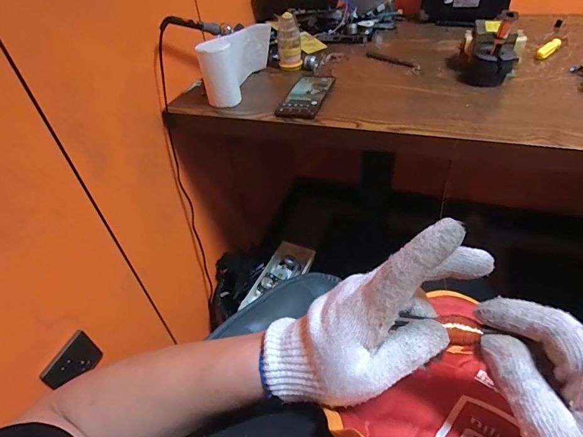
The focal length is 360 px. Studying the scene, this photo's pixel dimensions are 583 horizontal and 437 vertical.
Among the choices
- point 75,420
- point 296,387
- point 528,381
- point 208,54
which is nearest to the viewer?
point 528,381

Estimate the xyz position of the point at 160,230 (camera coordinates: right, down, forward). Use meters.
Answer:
(-0.267, 0.024, 0.736)

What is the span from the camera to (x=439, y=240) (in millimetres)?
220

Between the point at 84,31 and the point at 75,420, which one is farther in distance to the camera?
the point at 84,31

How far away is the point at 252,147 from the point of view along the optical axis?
1032 millimetres

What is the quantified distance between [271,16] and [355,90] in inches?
15.54

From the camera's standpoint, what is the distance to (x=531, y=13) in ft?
2.757

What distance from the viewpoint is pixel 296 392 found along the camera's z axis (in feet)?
0.903

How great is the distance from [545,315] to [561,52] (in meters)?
0.718

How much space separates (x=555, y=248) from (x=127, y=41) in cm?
120.9

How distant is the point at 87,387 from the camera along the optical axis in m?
0.330

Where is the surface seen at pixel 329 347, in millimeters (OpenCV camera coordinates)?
(26, 90, 251)

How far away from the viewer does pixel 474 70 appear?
65.3 cm

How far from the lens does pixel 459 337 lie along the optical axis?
0.255 meters

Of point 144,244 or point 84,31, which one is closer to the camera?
point 84,31

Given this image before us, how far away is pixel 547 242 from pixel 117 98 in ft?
3.892

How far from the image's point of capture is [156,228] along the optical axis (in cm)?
72.3

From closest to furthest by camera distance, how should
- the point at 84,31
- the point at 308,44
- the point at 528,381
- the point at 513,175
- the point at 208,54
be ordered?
1. the point at 528,381
2. the point at 84,31
3. the point at 208,54
4. the point at 308,44
5. the point at 513,175

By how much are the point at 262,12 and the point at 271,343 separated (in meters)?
0.846

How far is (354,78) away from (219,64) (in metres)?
0.260

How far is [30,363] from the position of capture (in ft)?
1.819

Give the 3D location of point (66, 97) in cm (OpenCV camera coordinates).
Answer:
(-33.9, -18.4, 54.5)

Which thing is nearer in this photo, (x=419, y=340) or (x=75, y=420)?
(x=419, y=340)
